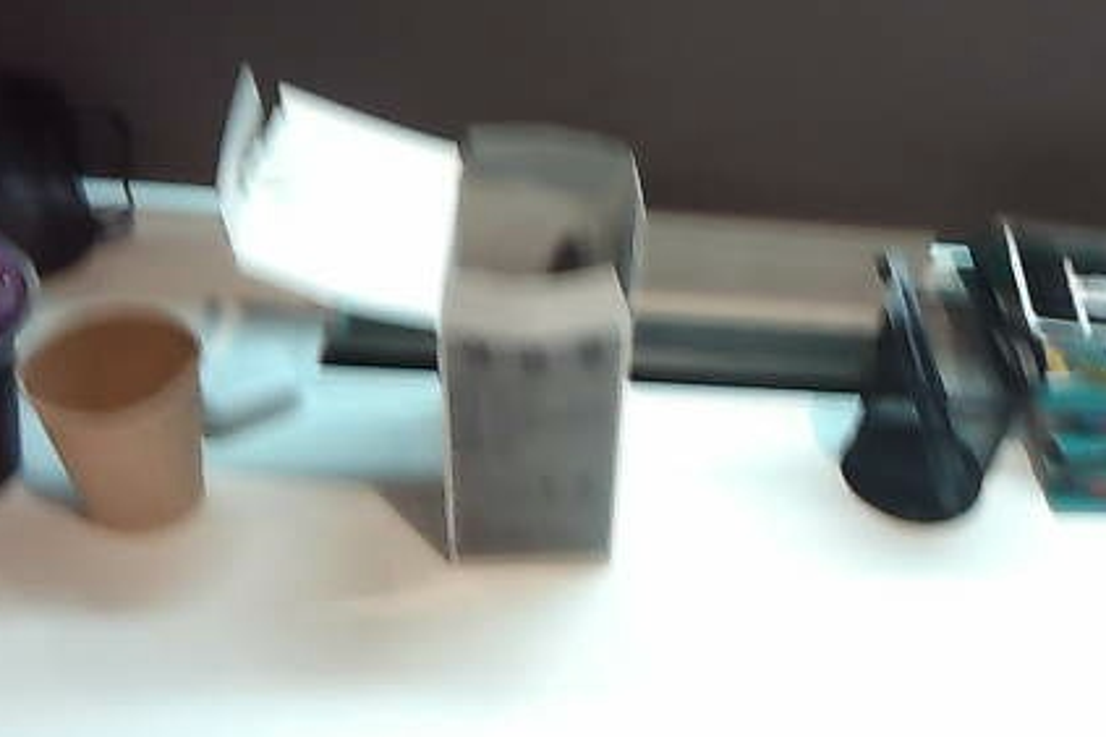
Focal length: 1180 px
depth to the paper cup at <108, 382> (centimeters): 55.9
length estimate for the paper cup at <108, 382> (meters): 0.103
